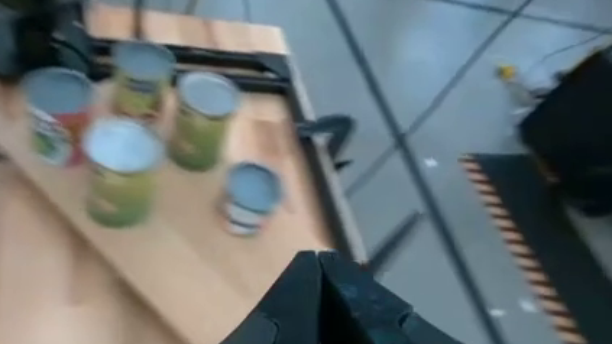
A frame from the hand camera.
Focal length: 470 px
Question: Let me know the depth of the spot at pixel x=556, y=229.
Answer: Maybe 2.25m.

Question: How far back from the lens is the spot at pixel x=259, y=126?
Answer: The camera is 0.72m from the spot at pixel x=259, y=126.

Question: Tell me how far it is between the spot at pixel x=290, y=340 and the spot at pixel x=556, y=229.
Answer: Just about 2.48m.

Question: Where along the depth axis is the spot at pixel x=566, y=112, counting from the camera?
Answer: Looks like 2.42m.

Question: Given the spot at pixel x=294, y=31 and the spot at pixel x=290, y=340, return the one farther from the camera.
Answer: I'd go with the spot at pixel x=294, y=31.

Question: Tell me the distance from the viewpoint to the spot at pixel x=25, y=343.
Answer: About 0.42m from the camera.

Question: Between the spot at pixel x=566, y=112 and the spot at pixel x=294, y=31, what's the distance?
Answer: That's roughly 1.45m.

